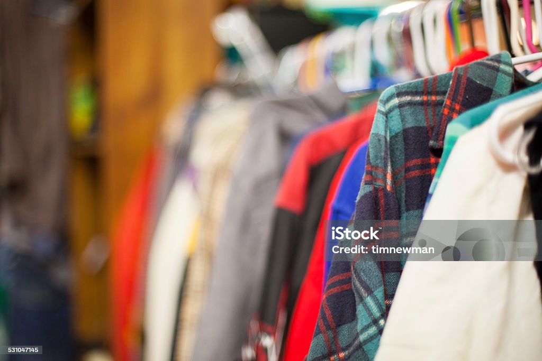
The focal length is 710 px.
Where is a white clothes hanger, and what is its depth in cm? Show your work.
Pixel: (362, 54)
Opposite edges: (360, 88), (366, 20)
Span in pixels = sqrt((366 - 360)**2 + (88 - 20)**2) = 68 px
Real span ~ 12.7 cm
Depth = focal length * real span / span in pixels = 710 * 12.7 / 68 = 132.6 cm
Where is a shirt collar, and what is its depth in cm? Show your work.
Pixel: (476, 89)
Opposite edges: (429, 141), (511, 61)
Span in pixels = sqrt((511 - 429)**2 + (141 - 61)**2) = 115 px
Real span ~ 14.3 cm
Depth = focal length * real span / span in pixels = 710 * 14.3 / 115 = 88.3 cm
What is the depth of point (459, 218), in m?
0.82
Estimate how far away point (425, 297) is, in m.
0.81
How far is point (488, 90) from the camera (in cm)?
89.2
